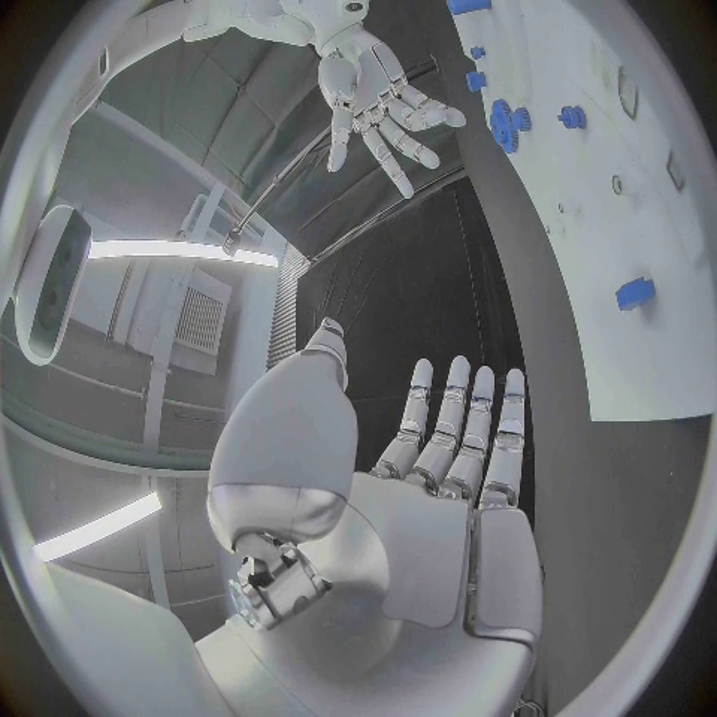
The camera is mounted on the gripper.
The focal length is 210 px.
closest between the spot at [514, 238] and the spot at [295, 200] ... The spot at [514, 238].
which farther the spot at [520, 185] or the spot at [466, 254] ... The spot at [466, 254].
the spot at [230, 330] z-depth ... 200 centimetres.
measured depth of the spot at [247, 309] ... 203 centimetres.
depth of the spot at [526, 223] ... 21 centimetres.
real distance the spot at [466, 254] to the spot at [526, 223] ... 51 centimetres.
